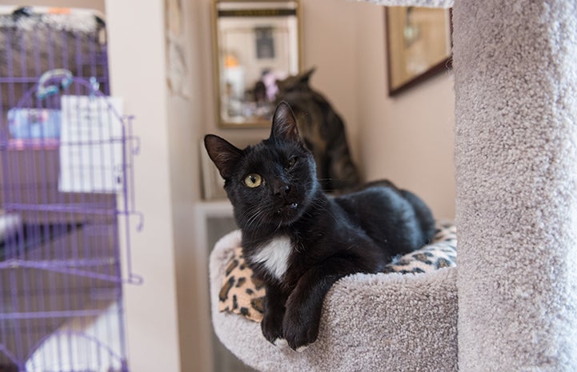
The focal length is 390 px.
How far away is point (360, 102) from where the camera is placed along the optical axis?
201 cm

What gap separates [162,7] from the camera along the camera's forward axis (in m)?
1.24

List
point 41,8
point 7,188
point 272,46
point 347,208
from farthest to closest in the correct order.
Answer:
1. point 272,46
2. point 7,188
3. point 41,8
4. point 347,208

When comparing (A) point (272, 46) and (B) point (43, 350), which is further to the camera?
(A) point (272, 46)

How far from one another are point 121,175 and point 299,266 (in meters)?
0.79

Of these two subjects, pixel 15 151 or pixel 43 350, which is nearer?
pixel 43 350

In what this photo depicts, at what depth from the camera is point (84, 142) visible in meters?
1.19

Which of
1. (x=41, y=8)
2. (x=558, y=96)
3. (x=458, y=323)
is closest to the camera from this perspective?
(x=558, y=96)

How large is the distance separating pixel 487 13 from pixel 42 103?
1439 mm

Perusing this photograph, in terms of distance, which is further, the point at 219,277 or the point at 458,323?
the point at 219,277

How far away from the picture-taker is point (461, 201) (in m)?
0.54

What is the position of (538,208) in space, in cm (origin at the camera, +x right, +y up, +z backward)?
(29, -3, -45)

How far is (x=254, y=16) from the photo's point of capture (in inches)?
77.2

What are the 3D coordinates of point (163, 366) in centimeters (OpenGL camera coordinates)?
(-43, -62, -133)

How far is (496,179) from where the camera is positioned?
0.48 metres

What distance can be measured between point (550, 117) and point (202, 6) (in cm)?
189

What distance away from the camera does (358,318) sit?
0.58 meters

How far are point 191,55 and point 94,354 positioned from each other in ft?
4.19

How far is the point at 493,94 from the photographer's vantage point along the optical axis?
48 cm

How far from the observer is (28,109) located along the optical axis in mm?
1304

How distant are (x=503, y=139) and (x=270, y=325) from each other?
449 mm

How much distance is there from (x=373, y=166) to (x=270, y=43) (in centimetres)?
83

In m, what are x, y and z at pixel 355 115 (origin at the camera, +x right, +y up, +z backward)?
(0.36, 0.38, -2.10)
